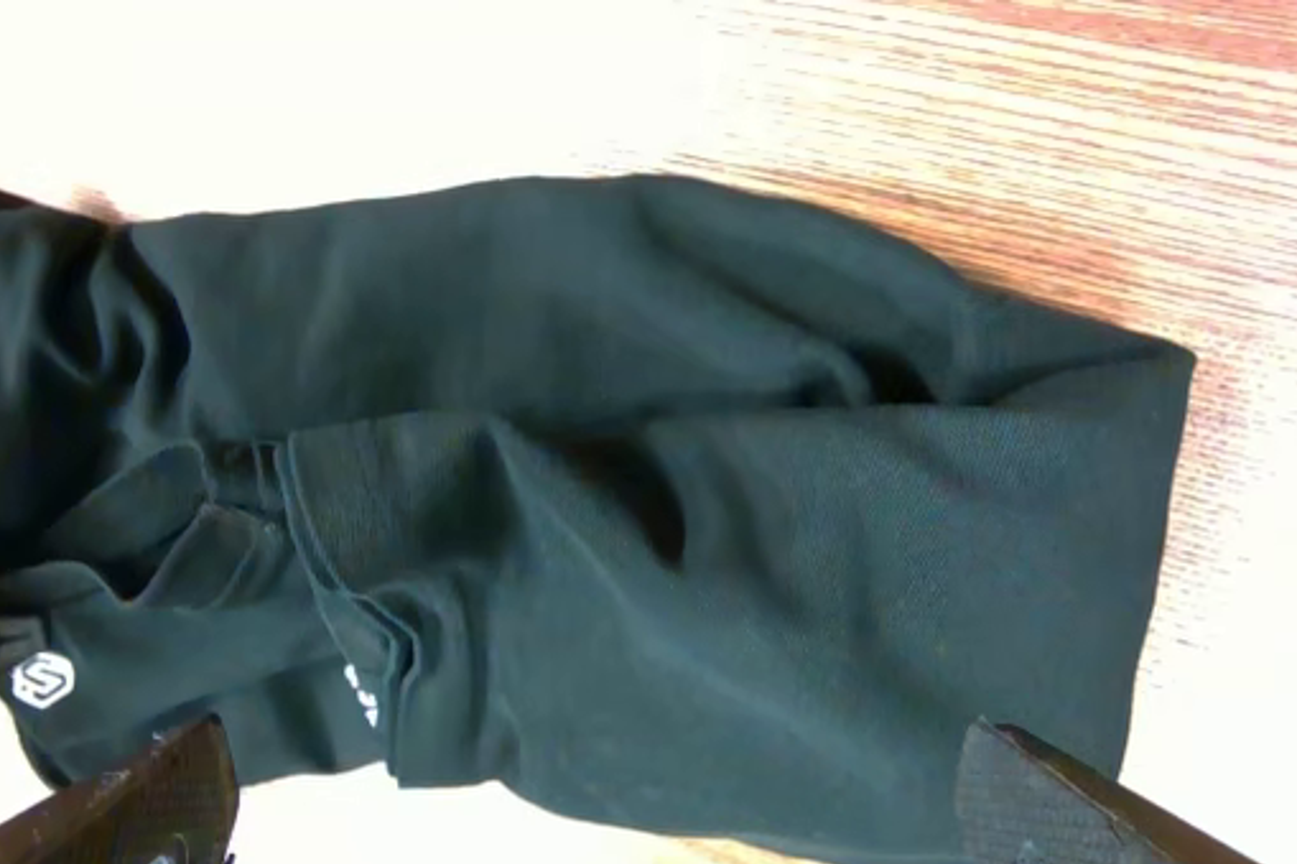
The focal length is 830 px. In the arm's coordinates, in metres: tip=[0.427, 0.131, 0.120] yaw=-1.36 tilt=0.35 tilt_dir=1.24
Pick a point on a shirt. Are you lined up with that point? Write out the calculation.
Shirt: at (648, 513)
Going straight down, the gripper lands at: (750, 498)
Gap right in the image ≈ -0.024 m
Gap up in the image ≈ -0.005 m
Image right, in the arm's axes = (cos(yaw), sin(yaw)) = (cos(-1.36), sin(-1.36)) = (0.209, -0.978)
Image up, in the arm's axes = (-sin(yaw), cos(yaw)) = (0.978, 0.209)
Move = gap right × image right + gap up × image up = -0.024 × (0.209, -0.978) + (-0.005) × (0.978, 0.209) = (-0.010, 0.022) m
Target = tip + move = (0.427, 0.131) + (-0.010, 0.022) = (0.417, 0.153) m
Length of the move = √((-0.010)² + 0.022²) = 0.024 m
Lined up (within 0.02 m)? 0.024 ≥ 0.02, so no
